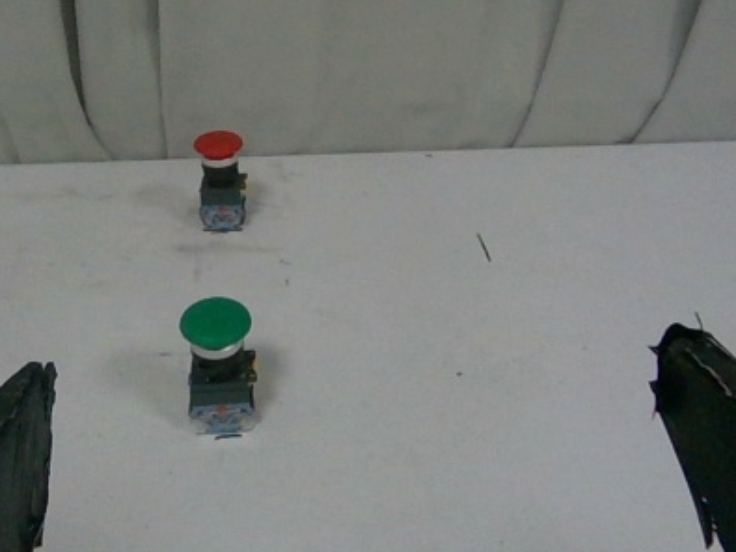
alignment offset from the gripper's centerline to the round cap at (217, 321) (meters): left 0.03, then down 0.18
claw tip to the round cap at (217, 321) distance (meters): 0.30
